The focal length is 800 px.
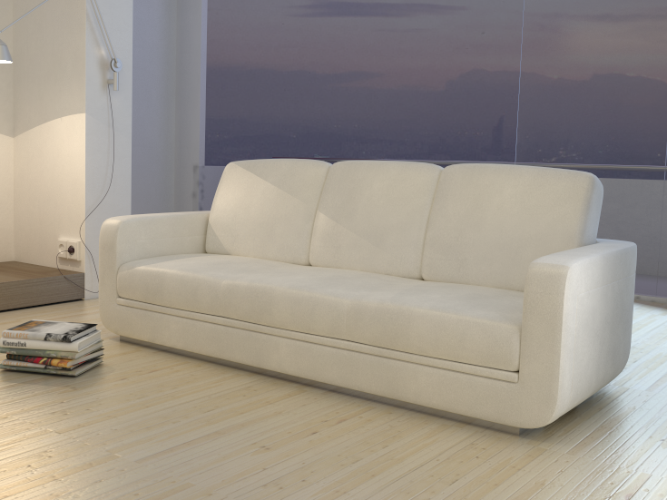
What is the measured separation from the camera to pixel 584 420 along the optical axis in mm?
2795

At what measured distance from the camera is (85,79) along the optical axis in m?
4.50

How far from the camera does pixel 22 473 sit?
2108mm

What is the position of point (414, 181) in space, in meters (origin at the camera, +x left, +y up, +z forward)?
(-0.34, 0.30, 3.46)

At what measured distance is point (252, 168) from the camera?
3979 mm

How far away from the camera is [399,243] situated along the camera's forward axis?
3411 mm

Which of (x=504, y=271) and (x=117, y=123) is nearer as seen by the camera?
(x=504, y=271)

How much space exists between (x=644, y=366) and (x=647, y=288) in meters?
1.94

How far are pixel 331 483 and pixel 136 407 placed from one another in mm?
865

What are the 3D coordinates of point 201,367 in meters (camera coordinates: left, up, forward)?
(0.54, -0.48, 3.25)

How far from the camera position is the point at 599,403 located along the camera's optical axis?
301 cm

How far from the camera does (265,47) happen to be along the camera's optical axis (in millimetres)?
10785

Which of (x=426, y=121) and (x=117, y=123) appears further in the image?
(x=426, y=121)

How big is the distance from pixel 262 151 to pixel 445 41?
2893 millimetres

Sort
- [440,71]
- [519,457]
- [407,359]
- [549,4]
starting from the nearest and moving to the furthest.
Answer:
[519,457]
[407,359]
[549,4]
[440,71]

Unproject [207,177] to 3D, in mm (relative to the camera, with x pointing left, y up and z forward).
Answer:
(1210, 697, 7651)

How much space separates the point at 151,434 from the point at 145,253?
4.73 ft

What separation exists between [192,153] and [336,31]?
161 inches

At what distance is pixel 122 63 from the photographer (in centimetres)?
463

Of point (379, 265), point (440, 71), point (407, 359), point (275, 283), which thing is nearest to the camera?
point (407, 359)

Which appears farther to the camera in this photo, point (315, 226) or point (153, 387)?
point (315, 226)

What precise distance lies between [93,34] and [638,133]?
348 cm

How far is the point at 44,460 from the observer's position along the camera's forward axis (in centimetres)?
220
